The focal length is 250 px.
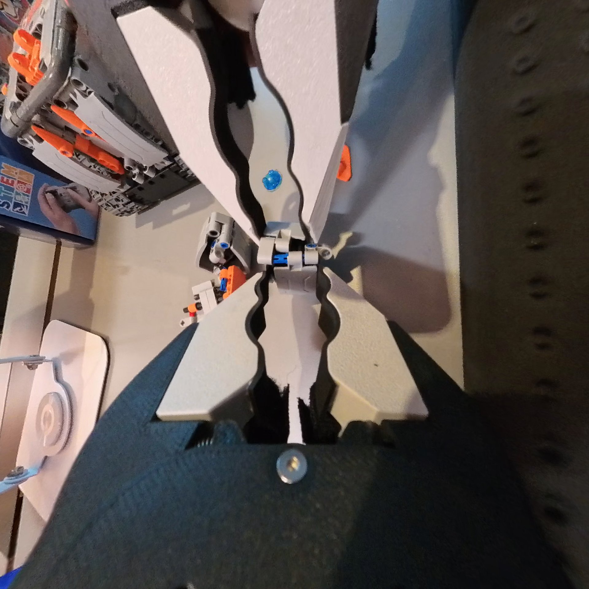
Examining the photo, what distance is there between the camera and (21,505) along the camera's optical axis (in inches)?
13.37

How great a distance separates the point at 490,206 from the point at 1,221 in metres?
0.417

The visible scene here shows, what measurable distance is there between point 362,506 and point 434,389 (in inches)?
1.49

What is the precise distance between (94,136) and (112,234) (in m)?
0.163

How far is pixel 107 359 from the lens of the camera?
277 mm

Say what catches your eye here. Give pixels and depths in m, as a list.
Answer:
- small grey brick assy (288, 258): 0.133 m
- grey-orange subassy (220, 255): 0.171 m

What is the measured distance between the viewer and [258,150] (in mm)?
218

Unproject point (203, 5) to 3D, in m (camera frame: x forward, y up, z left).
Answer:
(0.088, 0.103, 0.032)

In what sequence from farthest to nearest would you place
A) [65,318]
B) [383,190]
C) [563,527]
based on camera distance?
[65,318] → [383,190] → [563,527]

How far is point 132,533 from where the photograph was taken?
4.1 centimetres

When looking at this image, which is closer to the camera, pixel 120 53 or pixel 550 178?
pixel 120 53

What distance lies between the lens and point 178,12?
0.082 metres

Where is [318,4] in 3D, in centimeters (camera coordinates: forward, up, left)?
(7.0, 8.2, -0.7)

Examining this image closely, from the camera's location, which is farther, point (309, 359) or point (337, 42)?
point (309, 359)

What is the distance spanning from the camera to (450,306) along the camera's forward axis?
0.456ft

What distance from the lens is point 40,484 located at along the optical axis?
1.012 ft

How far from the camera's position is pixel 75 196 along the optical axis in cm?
30.5

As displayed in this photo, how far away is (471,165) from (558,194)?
0.130ft
